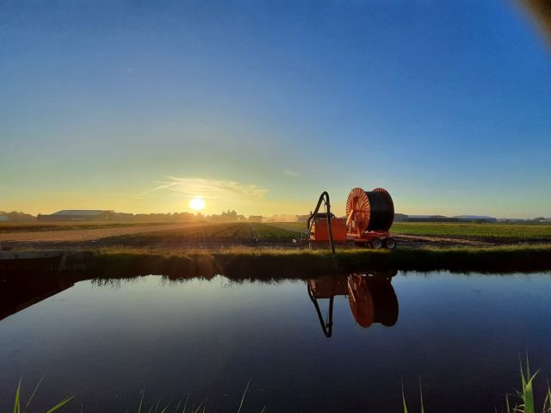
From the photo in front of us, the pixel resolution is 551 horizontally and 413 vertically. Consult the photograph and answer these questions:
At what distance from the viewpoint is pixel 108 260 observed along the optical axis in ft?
55.1

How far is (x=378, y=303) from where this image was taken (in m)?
11.3

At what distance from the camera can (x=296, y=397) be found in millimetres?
5879

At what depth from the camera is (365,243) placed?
20.9 metres

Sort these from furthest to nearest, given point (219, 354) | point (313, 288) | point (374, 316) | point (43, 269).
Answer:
point (43, 269) → point (313, 288) → point (374, 316) → point (219, 354)

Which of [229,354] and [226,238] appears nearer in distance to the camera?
[229,354]

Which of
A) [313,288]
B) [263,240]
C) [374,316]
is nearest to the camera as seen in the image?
[374,316]

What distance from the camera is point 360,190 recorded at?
21.2 m

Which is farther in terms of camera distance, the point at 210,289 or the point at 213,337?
the point at 210,289

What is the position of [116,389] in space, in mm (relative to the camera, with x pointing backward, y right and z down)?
(-6207, -3252, 3746)

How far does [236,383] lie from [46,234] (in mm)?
57151

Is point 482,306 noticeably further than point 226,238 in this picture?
No

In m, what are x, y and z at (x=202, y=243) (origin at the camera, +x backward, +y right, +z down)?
(-30.98, -7.44, 3.83)

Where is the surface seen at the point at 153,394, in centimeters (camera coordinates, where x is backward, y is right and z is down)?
(-598, -240, 371)

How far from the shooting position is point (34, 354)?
7711 millimetres

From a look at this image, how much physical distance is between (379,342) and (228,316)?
15.8 ft

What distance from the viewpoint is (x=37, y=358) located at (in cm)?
750

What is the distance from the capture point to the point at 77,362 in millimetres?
7207

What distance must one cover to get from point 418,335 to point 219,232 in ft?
156

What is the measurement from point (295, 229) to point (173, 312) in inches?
2338

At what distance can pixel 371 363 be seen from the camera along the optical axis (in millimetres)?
7004

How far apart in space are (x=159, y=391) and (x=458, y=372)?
6.31 m

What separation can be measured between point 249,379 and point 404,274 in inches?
468
